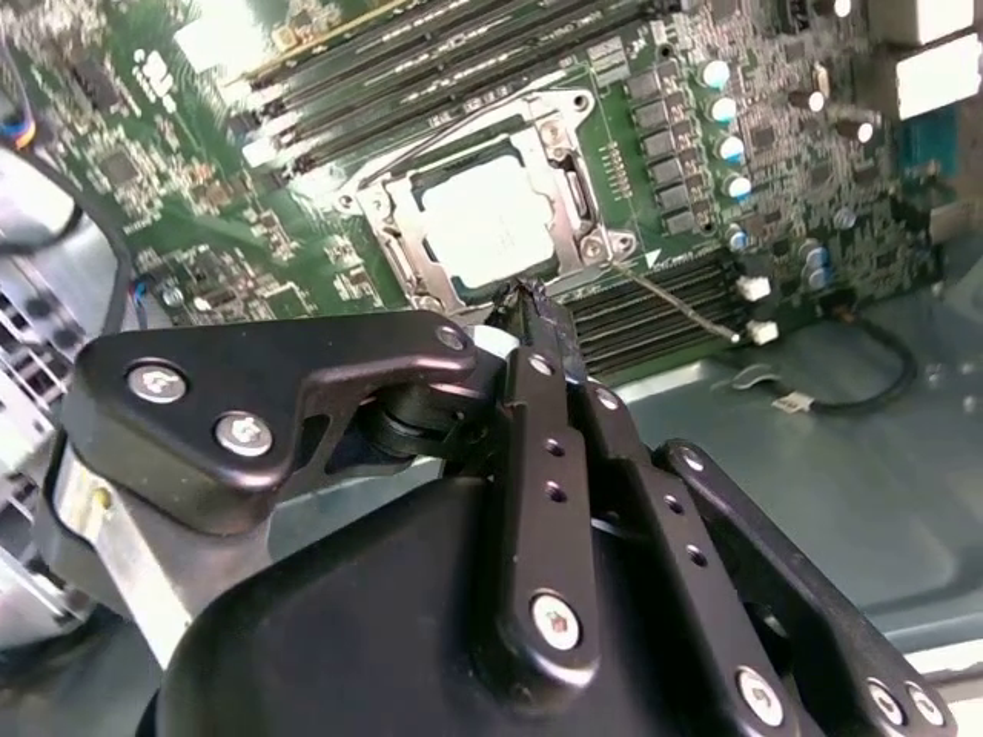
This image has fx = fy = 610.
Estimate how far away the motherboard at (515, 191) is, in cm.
22.9
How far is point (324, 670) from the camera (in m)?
0.06
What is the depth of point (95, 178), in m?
0.23
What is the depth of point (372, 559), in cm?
6.9
